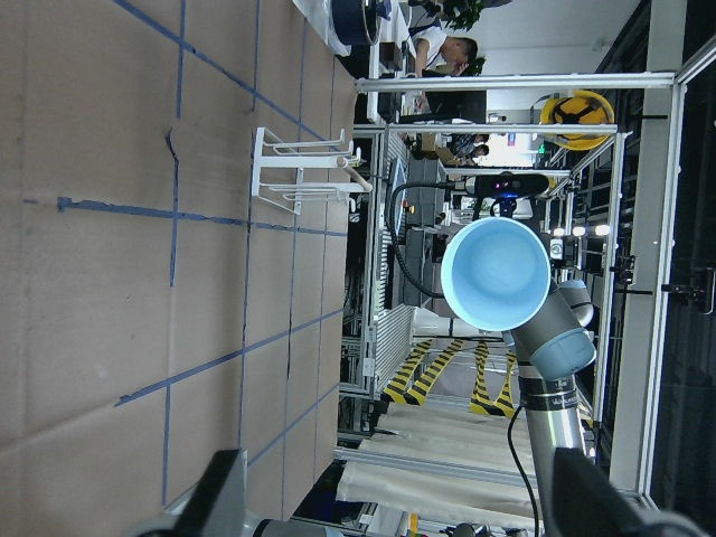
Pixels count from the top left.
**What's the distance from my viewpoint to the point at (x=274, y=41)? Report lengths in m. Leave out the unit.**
1.019

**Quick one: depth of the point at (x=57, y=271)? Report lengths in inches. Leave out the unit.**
21.1

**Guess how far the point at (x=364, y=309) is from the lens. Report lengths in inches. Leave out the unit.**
88.0

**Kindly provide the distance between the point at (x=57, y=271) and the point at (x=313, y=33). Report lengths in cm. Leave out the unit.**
91.0

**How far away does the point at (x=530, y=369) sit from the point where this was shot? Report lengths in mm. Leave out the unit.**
724

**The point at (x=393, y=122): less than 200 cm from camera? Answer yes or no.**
No.

